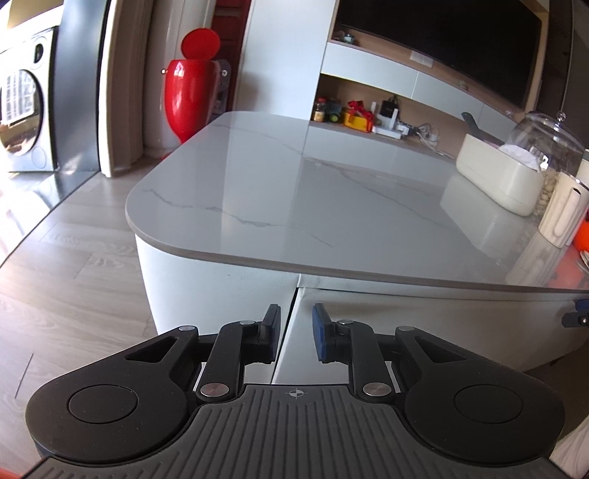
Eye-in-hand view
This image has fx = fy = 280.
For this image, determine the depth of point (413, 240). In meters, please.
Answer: 0.239 meters
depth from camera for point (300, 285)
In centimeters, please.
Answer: 18.9 centimeters
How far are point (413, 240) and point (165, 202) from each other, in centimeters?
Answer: 22.3 centimeters
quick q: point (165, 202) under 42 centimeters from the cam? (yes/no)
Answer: yes
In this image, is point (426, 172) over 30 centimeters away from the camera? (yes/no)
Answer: yes
